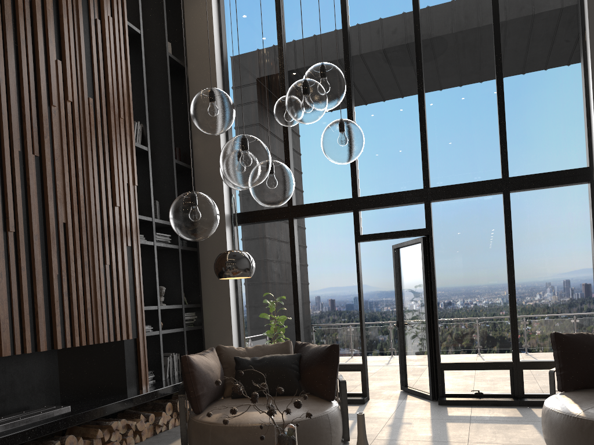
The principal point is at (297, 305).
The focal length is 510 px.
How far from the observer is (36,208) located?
4.16m

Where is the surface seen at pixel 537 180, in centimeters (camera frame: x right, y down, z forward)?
(262, -136, 553)

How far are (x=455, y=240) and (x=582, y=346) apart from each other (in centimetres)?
209

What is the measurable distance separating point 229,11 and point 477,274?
481 cm

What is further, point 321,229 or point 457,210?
point 321,229

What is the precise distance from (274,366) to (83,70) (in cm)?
328

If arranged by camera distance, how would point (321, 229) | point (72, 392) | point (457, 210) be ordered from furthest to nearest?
point (321, 229) > point (457, 210) > point (72, 392)

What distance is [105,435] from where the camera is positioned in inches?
178

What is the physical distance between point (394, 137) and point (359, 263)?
5.21 ft

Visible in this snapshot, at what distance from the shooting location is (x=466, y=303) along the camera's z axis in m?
5.92

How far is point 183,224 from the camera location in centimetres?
236

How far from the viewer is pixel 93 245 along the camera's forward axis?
15.5ft

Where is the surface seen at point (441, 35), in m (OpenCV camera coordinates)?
(1.69, -3.16, 5.93)

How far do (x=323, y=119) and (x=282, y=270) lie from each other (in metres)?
2.00

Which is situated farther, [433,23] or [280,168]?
[433,23]

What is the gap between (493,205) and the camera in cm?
579

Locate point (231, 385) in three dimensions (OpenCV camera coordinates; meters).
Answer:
(-0.63, 0.78, 4.89)

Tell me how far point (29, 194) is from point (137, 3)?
10.4 feet

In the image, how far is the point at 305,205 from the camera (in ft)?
21.2

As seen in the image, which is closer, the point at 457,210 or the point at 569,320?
the point at 569,320

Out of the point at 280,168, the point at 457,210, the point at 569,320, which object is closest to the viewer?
the point at 280,168

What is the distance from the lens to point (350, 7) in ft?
20.7

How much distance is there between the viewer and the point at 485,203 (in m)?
5.82
